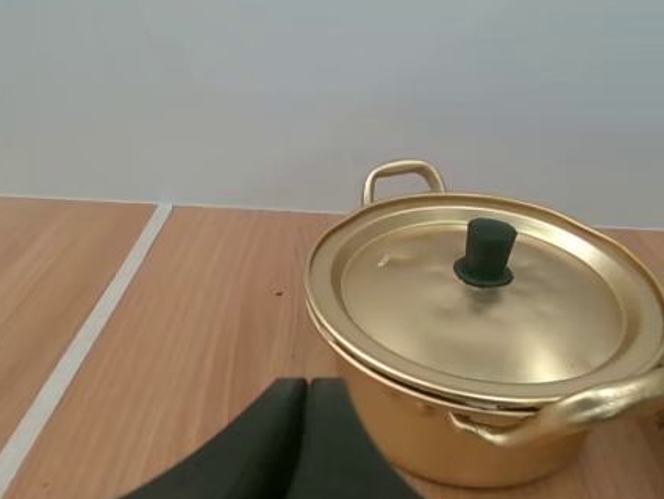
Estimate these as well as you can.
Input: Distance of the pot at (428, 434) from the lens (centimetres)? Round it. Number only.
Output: 25
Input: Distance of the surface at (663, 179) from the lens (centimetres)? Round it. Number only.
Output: 47
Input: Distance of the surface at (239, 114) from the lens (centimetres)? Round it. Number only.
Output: 46
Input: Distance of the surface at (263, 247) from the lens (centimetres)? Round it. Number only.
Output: 45
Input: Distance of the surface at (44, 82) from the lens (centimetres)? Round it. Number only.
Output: 46
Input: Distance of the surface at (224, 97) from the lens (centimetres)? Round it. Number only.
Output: 46
